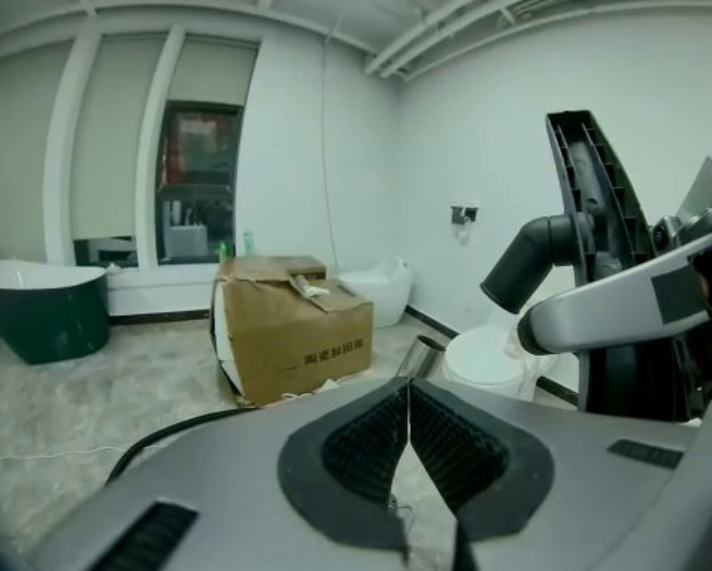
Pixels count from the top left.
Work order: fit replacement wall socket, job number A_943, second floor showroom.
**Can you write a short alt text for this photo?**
A wide-angle view past a grey gripper into a pale room with bathroom fixtures and packaging.

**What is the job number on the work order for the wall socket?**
The job number is A_943.

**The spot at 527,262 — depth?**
roughly 12.0 centimeters

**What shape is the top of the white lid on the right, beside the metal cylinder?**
Round

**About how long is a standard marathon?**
A standard marathon is about 42.2 kilometres long.

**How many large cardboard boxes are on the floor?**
One

